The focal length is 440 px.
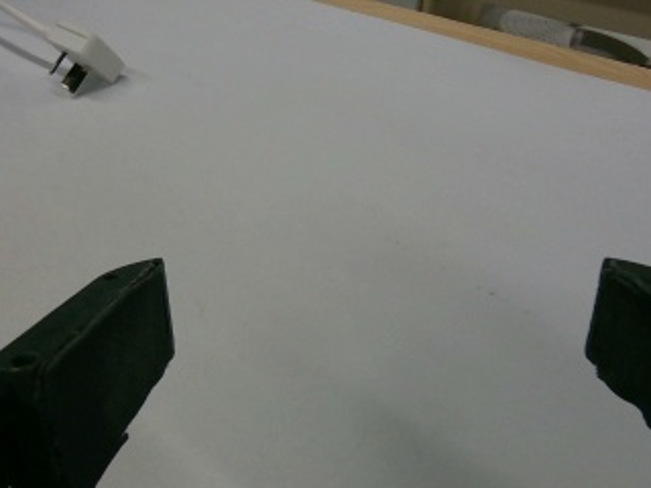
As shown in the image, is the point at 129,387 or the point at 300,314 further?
the point at 300,314

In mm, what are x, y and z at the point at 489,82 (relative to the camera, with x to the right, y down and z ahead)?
(115, -113, 304)

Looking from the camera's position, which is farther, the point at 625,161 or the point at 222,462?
the point at 625,161

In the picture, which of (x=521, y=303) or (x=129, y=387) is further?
(x=521, y=303)

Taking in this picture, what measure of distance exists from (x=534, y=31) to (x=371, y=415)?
1.798 metres

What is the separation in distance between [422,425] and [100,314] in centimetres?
10.9

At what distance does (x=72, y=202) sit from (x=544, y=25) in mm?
1827

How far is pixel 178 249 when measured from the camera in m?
0.197

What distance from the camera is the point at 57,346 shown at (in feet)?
0.206

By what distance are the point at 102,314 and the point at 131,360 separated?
12 mm

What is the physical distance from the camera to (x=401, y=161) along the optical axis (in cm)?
24.0

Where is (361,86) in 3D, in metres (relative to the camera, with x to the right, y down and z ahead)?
(0.024, -0.107, 0.299)

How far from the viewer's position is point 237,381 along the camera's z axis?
154 millimetres

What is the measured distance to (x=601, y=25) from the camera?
1201mm

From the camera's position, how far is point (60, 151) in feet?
0.812

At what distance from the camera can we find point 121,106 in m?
0.280

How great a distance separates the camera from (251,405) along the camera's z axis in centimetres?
14.8
